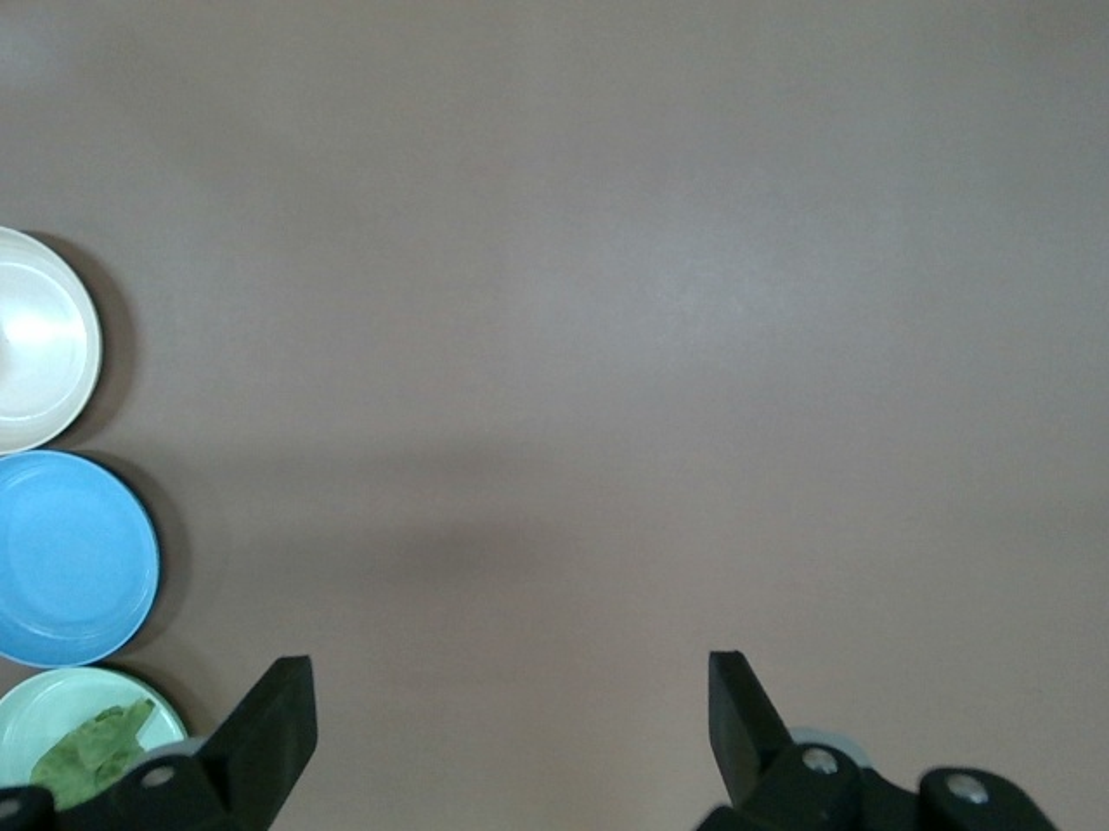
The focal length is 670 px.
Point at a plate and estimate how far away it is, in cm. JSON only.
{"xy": [78, 544], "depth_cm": 61.4}
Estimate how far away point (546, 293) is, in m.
0.590
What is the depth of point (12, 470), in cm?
60.3
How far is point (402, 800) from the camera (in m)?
0.635
